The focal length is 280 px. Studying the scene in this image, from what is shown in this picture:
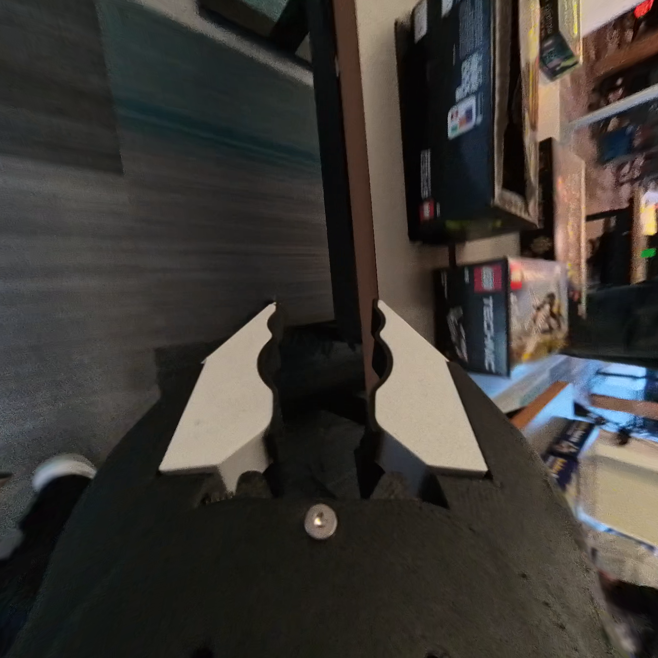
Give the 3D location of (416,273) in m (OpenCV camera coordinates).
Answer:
(0.112, -0.071, 0.355)

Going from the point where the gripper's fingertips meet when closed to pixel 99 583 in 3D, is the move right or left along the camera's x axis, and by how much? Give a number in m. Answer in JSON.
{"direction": "left", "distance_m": 0.037}

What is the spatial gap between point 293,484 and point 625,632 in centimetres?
95.2

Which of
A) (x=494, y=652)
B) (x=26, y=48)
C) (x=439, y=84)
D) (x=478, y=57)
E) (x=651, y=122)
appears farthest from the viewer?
(x=651, y=122)

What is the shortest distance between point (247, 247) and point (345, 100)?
0.678 m

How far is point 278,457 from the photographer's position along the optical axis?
3.316ft

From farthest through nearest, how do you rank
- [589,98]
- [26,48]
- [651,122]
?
[589,98], [651,122], [26,48]

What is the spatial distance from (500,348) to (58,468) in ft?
2.960

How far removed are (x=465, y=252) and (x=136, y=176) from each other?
83.1cm

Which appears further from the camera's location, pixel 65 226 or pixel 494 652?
pixel 65 226

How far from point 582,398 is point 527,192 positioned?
17.555 feet

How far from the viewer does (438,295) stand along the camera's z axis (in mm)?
370

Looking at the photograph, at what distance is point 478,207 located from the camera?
289 mm

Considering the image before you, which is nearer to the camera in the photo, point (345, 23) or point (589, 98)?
point (345, 23)

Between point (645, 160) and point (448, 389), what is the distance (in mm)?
6663

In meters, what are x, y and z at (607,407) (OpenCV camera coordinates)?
(4.335, 1.230, 4.298)

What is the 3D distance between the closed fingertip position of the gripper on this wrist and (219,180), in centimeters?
90.6

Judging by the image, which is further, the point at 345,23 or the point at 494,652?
the point at 345,23

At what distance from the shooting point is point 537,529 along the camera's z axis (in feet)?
0.171

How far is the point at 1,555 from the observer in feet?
1.963

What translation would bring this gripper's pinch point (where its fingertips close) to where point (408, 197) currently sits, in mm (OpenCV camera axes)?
(99, -149, 189)

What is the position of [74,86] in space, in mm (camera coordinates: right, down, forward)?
(-603, -574, 653)

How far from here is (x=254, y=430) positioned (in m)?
0.071

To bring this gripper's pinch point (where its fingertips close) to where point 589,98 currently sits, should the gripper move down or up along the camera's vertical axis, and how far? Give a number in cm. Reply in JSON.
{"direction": "up", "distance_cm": 313.6}

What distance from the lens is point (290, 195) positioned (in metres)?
1.018

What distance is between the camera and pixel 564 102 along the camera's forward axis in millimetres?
3124

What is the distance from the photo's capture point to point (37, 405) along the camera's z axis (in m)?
0.626
